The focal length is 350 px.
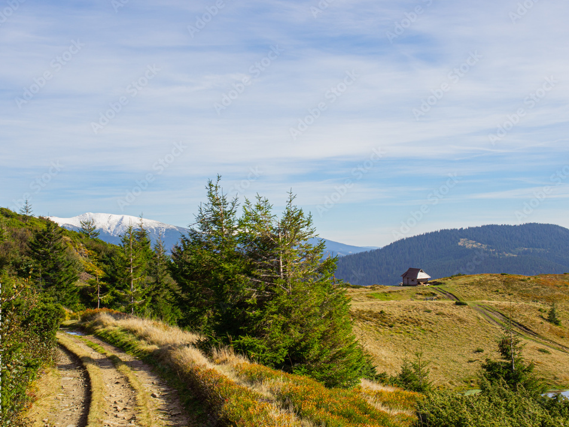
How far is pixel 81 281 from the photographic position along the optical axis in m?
52.0

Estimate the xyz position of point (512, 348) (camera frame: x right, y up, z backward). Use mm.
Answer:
(16485, -9756, -25548)

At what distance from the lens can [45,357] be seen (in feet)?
38.3

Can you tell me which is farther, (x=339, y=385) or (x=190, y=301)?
(x=190, y=301)

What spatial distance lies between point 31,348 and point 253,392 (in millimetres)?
6930

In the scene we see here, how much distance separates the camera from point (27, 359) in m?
9.37

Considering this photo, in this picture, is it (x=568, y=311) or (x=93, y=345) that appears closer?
(x=93, y=345)

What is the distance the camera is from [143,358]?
14696mm

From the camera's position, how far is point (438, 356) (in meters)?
47.4

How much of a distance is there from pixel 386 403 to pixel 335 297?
22.3 ft

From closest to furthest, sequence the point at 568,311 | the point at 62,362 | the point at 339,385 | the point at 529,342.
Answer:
the point at 62,362
the point at 339,385
the point at 529,342
the point at 568,311

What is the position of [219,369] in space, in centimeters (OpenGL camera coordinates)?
(-204, -494, -1112)

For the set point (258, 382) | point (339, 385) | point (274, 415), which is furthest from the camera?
point (339, 385)

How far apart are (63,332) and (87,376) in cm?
1270

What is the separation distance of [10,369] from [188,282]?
1611cm

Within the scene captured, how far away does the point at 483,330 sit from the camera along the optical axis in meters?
57.7

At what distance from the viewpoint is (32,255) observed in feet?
139

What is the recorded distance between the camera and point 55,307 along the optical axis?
1534 cm

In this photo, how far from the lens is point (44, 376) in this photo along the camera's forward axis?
11189 mm

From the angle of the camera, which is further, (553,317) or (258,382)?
(553,317)

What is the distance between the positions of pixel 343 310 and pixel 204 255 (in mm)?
9264

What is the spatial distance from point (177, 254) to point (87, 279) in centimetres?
3142

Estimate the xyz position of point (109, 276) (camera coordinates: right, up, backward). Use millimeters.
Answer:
(-22252, -8084, -44616)
